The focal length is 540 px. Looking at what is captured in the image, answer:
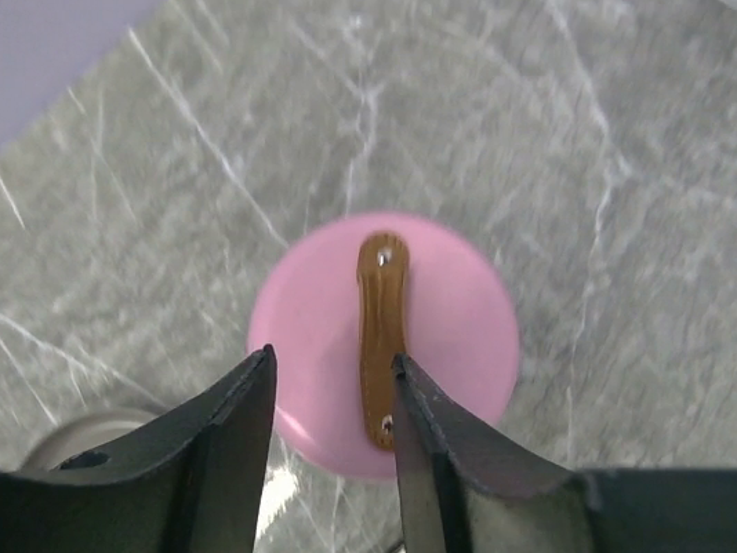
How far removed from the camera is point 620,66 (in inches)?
17.10

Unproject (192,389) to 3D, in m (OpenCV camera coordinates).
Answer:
(-0.119, 0.077, 0.359)

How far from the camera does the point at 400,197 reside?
40.0 centimetres

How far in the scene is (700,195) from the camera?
1.321 ft

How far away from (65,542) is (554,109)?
1.442 feet

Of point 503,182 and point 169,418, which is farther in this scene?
point 503,182

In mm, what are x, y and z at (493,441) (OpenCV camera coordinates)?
(20, 27, 86)

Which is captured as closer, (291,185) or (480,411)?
(480,411)

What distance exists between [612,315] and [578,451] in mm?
97

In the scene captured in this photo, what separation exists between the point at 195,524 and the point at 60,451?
1.000 ft

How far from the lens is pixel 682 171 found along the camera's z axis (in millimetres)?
408

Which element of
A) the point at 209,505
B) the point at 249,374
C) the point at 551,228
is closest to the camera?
the point at 209,505

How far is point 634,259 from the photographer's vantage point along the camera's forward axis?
0.388 meters

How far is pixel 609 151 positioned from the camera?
413 millimetres

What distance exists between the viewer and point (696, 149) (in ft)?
1.357

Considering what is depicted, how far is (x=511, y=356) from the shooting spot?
0.673 ft

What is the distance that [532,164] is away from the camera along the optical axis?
1.341ft

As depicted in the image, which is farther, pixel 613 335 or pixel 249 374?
pixel 613 335

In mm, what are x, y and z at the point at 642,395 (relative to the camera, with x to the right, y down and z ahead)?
(183, 79, 360)

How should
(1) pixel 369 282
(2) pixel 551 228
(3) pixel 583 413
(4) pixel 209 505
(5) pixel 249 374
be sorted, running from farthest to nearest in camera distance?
(2) pixel 551 228, (3) pixel 583 413, (1) pixel 369 282, (5) pixel 249 374, (4) pixel 209 505

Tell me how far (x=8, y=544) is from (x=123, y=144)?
0.424 meters

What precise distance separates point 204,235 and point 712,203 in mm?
372

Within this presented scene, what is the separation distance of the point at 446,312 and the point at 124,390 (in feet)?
0.837
